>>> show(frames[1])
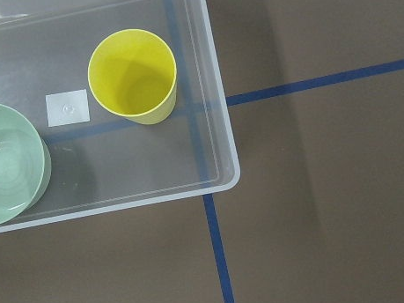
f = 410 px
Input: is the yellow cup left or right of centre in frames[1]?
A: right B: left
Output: B: left
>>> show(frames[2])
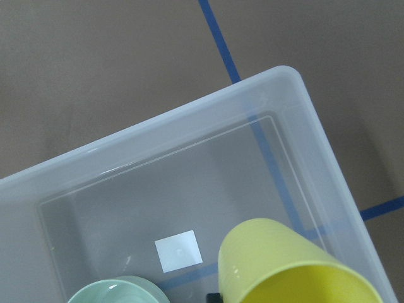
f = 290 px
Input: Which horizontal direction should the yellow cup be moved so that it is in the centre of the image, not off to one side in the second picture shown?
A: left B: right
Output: A: left
